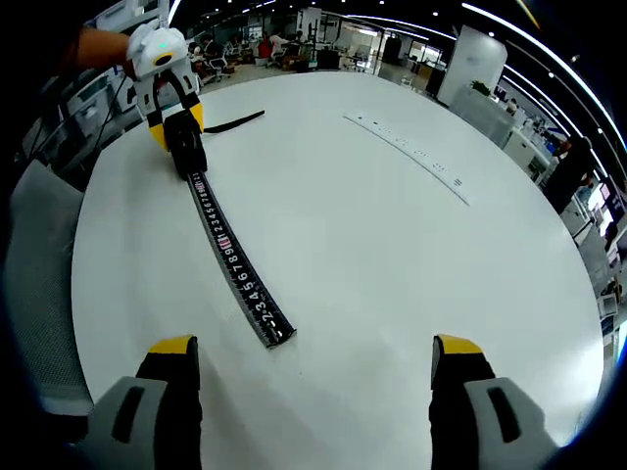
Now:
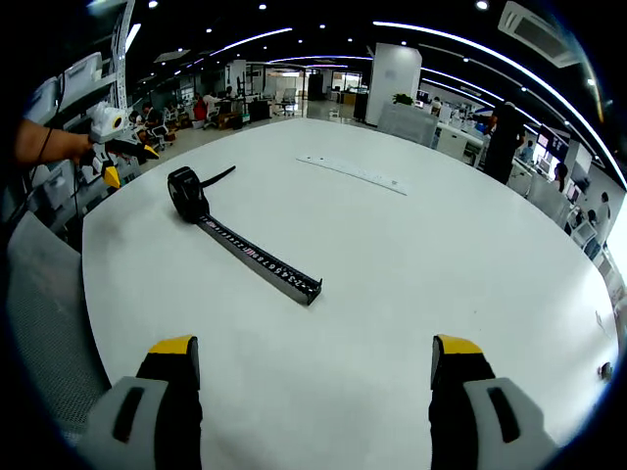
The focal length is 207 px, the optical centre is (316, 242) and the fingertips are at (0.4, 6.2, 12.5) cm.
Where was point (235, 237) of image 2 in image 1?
[218, 213]
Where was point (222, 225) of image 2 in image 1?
[211, 191]
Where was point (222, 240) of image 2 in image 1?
[202, 214]
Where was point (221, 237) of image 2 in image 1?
[202, 210]
